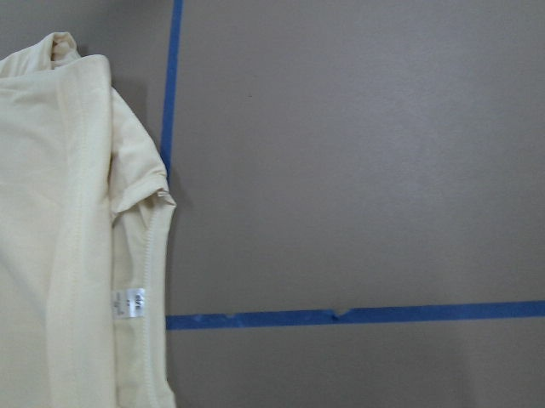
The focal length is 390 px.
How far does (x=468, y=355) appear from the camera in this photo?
9.61 inches

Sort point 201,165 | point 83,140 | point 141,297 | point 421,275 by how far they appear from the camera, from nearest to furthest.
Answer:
point 421,275, point 141,297, point 201,165, point 83,140

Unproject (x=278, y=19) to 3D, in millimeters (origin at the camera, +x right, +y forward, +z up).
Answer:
(5, 365, 170)

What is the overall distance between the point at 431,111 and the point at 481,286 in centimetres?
13.6

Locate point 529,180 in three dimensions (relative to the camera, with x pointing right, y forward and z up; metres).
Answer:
(0.181, 0.277, 0.016)

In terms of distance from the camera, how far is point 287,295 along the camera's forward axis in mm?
274

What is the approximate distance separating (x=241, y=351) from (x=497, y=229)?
193 millimetres

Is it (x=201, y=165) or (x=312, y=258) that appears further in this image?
(x=201, y=165)

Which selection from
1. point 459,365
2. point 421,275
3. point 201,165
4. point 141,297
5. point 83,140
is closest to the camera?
point 459,365

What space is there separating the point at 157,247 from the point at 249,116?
13.1 centimetres

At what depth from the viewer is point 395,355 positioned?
0.250m

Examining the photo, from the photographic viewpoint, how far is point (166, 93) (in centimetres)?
35.6

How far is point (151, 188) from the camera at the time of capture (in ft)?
1.029

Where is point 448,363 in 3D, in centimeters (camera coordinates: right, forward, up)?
(10.9, 24.4, -10.0)

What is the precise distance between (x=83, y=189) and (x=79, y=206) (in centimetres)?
1.5

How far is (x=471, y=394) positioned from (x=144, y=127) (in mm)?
315

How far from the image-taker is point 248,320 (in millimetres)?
272

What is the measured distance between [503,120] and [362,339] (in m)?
0.195

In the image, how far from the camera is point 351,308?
0.265 metres

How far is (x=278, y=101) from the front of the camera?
33.3 centimetres

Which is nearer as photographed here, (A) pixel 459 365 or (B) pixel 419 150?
(A) pixel 459 365

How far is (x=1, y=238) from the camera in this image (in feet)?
1.069

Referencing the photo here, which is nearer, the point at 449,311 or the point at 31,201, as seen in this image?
the point at 449,311
